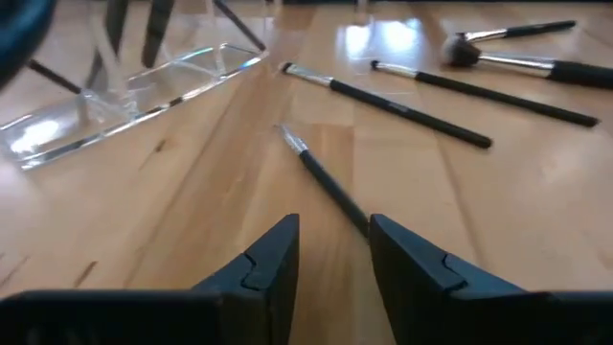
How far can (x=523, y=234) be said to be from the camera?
118 mm

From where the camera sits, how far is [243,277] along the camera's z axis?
6.3 cm

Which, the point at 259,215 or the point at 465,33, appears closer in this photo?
the point at 259,215

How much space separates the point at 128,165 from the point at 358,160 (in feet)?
0.379

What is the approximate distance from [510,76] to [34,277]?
28.9 cm

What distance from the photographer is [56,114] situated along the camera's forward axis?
0.195 meters

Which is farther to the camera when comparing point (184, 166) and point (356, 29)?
point (356, 29)

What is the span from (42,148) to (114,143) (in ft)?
0.125

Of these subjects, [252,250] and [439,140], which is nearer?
[252,250]

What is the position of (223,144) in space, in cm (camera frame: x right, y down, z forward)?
(-4.6, -1.7, 16.7)

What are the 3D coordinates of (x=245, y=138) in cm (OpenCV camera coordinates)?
(-3.5, -2.0, 17.1)

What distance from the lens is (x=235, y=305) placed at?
40mm

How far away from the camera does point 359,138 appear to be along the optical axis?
16.8cm

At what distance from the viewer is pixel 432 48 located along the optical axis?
10.43 inches

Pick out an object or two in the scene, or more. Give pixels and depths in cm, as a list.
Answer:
- thin dark brush (321,177): 14.1 cm

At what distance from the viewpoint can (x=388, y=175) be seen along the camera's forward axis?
0.145 meters

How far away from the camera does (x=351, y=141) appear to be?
0.166 metres

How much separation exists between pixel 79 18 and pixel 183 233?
1.283 feet
